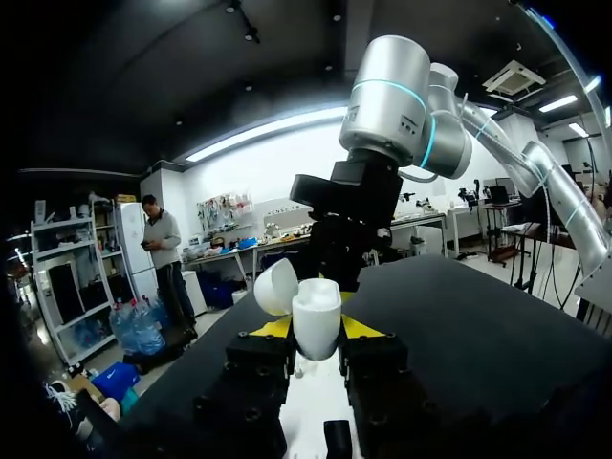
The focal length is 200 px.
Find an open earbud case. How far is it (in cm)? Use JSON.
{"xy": [316, 320], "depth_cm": 9.1}
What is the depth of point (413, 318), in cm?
31.6
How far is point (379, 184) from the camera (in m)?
0.195
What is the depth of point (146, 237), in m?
1.608
